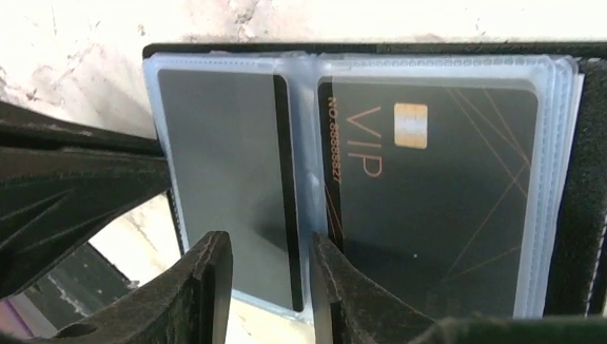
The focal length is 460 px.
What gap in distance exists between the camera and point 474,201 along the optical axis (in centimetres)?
11.3

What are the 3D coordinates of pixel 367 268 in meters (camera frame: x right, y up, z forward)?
(0.019, -0.029, 0.139)

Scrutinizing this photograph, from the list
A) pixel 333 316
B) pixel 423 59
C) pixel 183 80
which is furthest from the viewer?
pixel 183 80

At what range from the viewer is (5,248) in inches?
6.07

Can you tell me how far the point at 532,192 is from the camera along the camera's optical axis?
10.5 centimetres

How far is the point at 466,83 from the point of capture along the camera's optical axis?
106 mm

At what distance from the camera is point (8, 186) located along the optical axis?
0.434 feet

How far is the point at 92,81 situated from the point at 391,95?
15.4cm

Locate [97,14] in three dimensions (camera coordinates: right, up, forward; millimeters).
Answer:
(-87, 66, 190)

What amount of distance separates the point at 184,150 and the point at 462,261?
105 millimetres

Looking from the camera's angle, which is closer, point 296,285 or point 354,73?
point 354,73

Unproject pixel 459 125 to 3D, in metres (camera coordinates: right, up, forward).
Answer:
(0.037, 0.011, 0.109)

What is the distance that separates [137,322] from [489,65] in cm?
8.9

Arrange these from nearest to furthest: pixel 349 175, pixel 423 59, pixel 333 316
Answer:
pixel 333 316 → pixel 423 59 → pixel 349 175

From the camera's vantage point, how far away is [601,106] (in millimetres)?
97

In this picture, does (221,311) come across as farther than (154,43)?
No

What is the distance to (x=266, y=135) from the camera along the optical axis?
5.75 inches

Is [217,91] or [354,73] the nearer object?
[354,73]

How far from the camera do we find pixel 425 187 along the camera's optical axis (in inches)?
4.71

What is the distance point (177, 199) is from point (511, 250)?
12.6cm

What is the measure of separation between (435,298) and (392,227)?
0.02 m

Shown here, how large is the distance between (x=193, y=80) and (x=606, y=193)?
122 millimetres

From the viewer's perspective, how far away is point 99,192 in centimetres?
16.0
